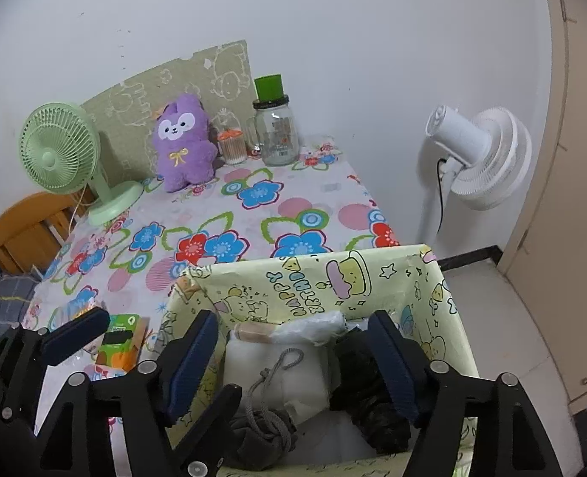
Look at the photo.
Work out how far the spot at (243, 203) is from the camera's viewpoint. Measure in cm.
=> Around 44.3cm.
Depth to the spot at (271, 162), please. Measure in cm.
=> I'd estimate 53.0cm.
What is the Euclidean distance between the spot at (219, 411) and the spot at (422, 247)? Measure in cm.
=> I'd say 17.1cm.
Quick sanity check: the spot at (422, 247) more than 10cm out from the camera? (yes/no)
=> Yes
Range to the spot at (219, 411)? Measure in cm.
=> It's about 8.6cm away.
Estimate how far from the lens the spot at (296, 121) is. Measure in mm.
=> I'd estimate 610mm.
